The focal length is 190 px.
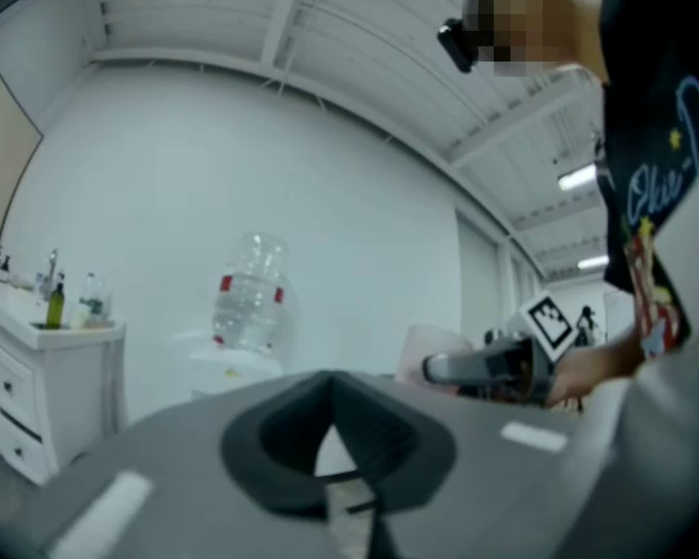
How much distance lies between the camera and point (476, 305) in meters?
2.151

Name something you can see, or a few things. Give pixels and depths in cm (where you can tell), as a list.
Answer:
- dispenser (234, 367): 49.1 cm
- cup (434, 350)

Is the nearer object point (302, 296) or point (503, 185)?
point (302, 296)

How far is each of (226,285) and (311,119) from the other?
1.479 meters

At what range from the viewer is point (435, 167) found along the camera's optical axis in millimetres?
2030

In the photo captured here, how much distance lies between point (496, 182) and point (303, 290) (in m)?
2.772

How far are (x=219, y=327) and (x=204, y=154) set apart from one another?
1.037m

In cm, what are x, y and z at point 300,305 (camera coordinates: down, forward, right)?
(13.8, 97.5, -25.1)

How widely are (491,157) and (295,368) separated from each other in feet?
9.120

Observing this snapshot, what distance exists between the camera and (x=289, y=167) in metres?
1.091

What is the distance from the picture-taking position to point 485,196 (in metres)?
2.176

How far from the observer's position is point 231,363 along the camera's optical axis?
49.6 cm

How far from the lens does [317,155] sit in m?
1.213

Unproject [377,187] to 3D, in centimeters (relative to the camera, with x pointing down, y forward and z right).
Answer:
(-72.0, 143.2, 22.9)

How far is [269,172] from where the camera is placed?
102.2 cm

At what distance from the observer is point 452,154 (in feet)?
5.826

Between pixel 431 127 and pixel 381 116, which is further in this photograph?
pixel 431 127

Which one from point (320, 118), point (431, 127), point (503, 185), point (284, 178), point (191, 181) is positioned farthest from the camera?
point (503, 185)
